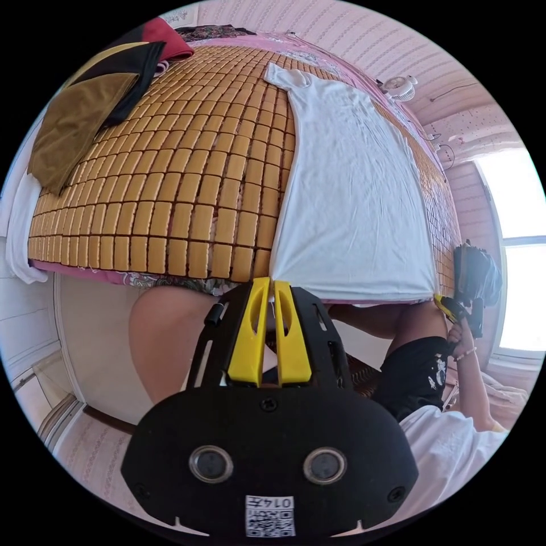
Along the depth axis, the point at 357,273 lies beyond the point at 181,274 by seven centimetres.
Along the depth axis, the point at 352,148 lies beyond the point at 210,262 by seven centimetres.
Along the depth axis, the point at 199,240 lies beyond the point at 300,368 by nine centimetres.
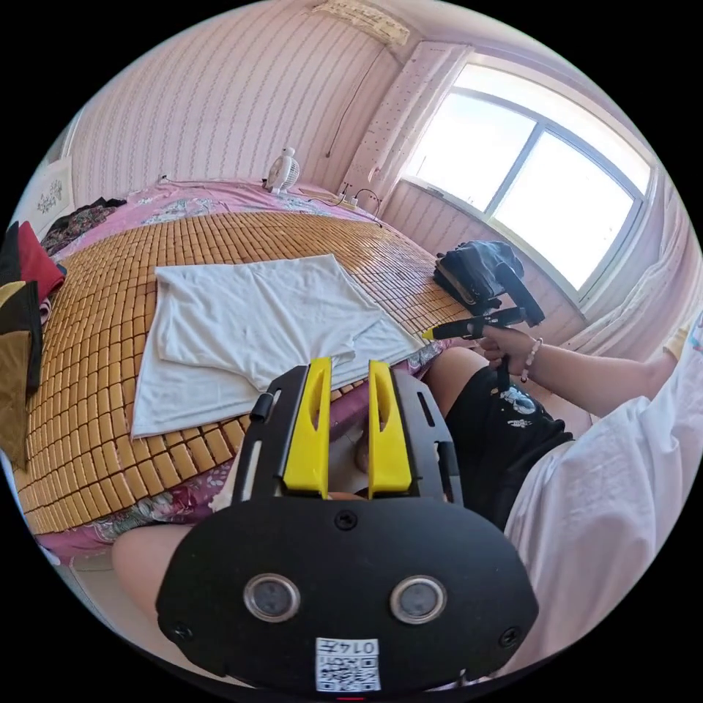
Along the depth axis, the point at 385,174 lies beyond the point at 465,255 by seventy-three centimetres.
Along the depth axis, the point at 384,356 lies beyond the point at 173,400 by eighteen centimetres.
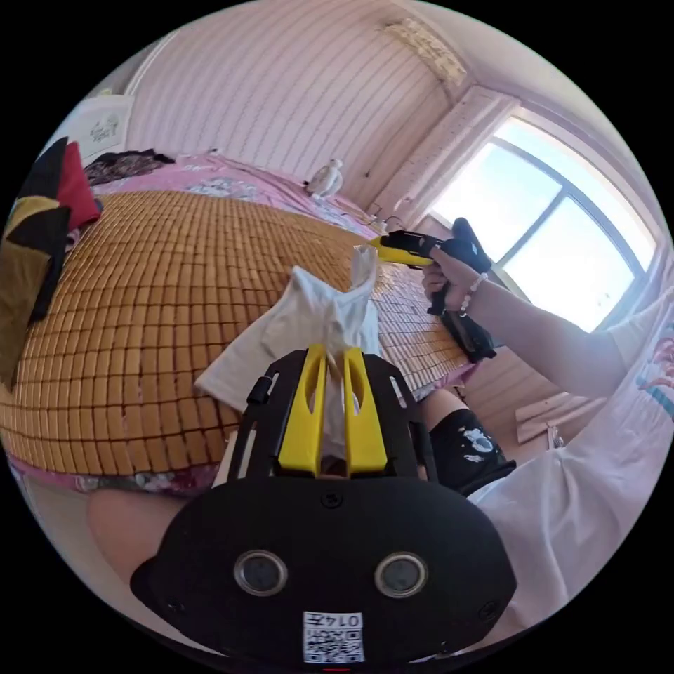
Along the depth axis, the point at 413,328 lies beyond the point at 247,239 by fifteen centimetres.
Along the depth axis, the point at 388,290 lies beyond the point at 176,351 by forty-six centimetres.
